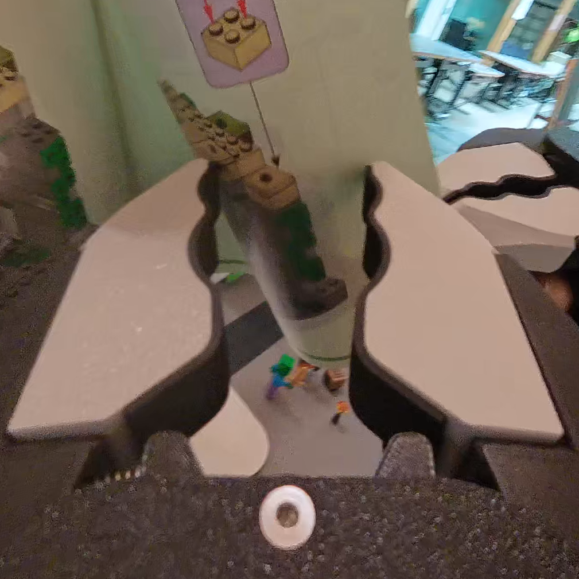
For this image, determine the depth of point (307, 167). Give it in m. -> about 0.125 m
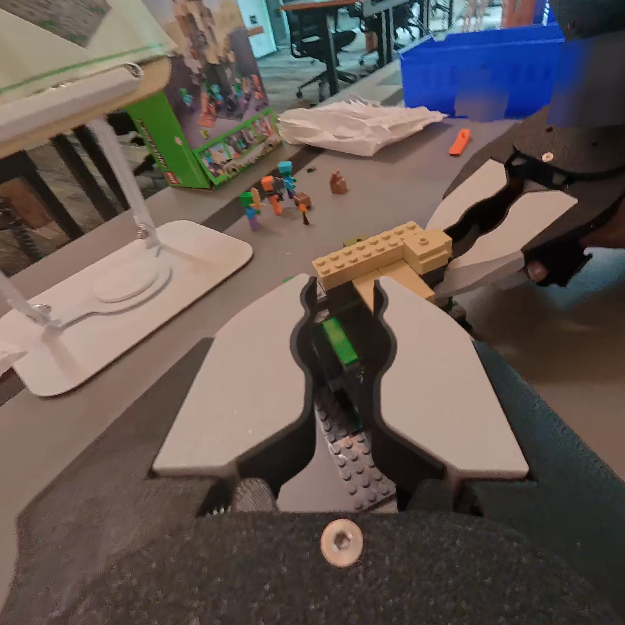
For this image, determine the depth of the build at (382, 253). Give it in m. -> about 0.180 m
